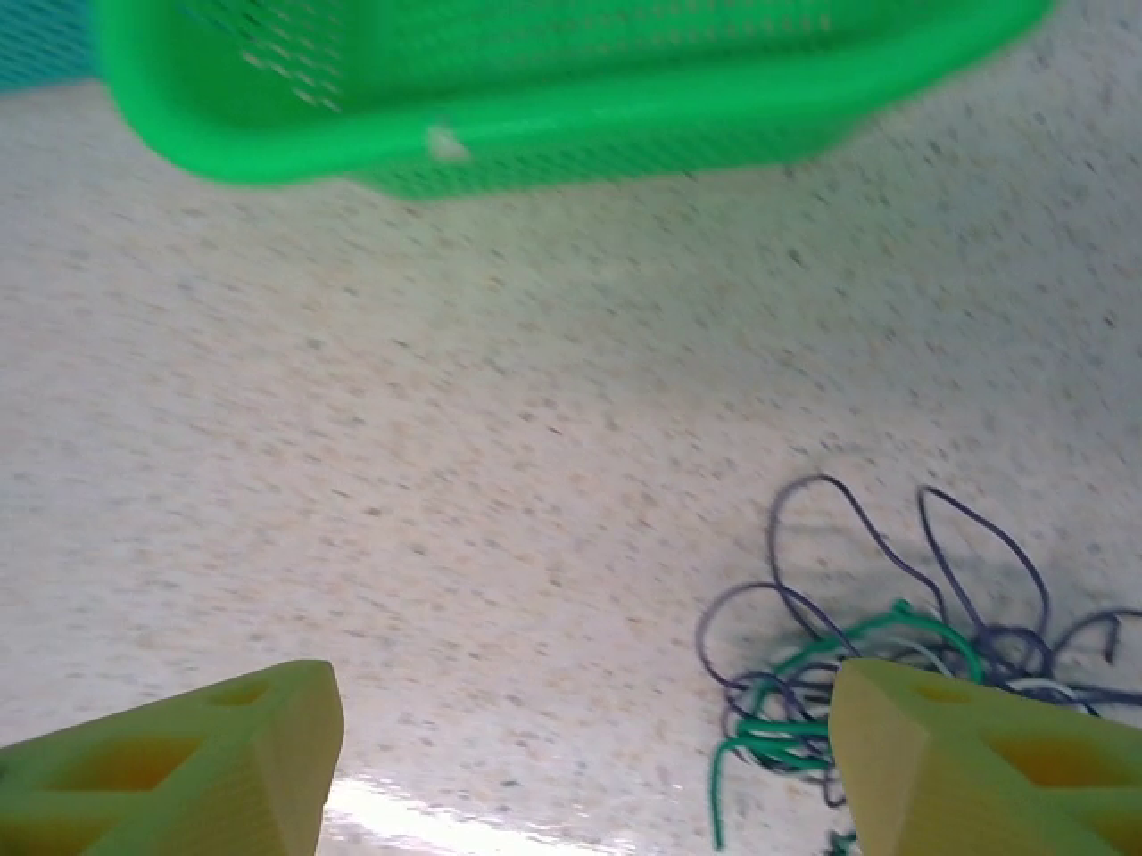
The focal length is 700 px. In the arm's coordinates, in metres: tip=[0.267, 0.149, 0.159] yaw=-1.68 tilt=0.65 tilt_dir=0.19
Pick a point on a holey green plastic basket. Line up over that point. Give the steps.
Holey green plastic basket: pixel (402, 120)
Spot straight below the gripper: (681, 602)
Gap right in the image ≈ -0.055 m
Gap up in the image ≈ 0.124 m
Image right, in the arm's axes = (cos(yaw), sin(yaw)) = (cos(-1.68), sin(-1.68)) = (-0.109, -0.994)
Image up, in the arm's axes = (-sin(yaw), cos(yaw)) = (0.994, -0.109)
Move = gap right * image right + gap up * image up = -0.055 * (-0.109, -0.994) + 0.124 * (0.994, -0.109) = (0.129, 0.041) m
Goal = tip + move = (0.267, 0.149) + (0.129, 0.041) = (0.396, 0.190) m
Distance to move = sqrt(0.129^2 + 0.041^2) = 0.135 m
Already lined up (within 0.02 m)? 0.135 >= 0.02, so no
